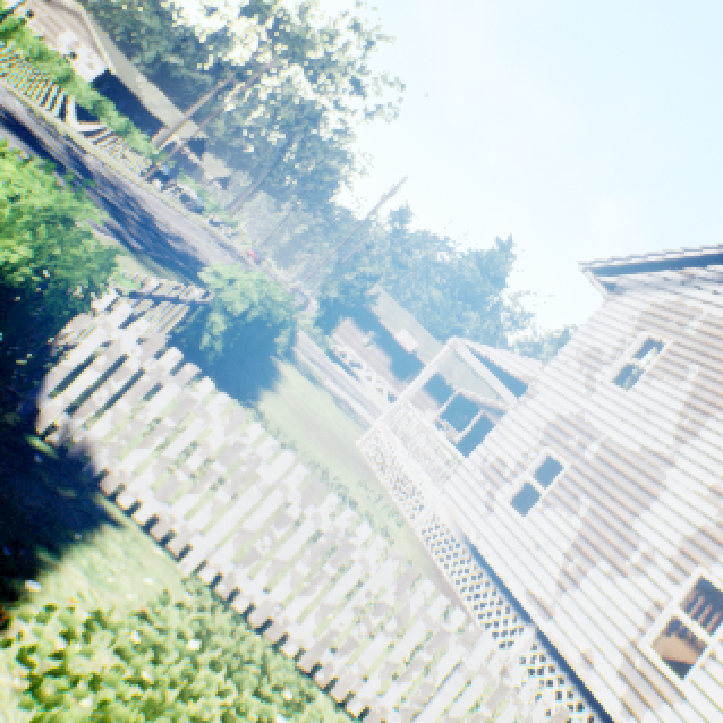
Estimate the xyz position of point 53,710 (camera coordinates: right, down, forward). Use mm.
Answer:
(-1547, 1760, 4471)

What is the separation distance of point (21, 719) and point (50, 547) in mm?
1607

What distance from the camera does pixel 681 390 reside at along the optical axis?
14279 mm

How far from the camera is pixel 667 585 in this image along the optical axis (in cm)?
1202

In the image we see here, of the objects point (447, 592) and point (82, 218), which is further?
point (447, 592)

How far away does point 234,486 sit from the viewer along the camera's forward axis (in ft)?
22.8

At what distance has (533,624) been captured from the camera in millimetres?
13705

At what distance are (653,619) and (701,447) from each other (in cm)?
319

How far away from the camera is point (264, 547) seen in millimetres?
6970

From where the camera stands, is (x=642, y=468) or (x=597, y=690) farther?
(x=642, y=468)

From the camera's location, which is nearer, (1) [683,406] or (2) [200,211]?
(1) [683,406]

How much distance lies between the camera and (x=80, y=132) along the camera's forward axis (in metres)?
41.5

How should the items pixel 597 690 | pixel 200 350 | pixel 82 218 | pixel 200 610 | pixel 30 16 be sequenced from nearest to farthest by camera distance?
pixel 82 218 < pixel 200 610 < pixel 597 690 < pixel 200 350 < pixel 30 16

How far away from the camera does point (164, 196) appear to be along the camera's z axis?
54806mm

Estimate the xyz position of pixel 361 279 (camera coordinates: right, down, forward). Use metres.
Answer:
(0.22, -5.49, 47.27)

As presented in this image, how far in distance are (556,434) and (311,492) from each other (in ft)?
34.9

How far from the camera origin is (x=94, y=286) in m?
4.88

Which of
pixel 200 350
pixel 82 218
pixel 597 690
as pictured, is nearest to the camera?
pixel 82 218

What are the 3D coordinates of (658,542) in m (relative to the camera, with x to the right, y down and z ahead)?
(5.21, 3.10, 12.63)

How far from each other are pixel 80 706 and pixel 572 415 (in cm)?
1332

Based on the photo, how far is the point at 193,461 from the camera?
6.92 meters

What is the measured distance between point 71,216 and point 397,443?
53.7ft

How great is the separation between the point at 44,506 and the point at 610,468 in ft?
36.8
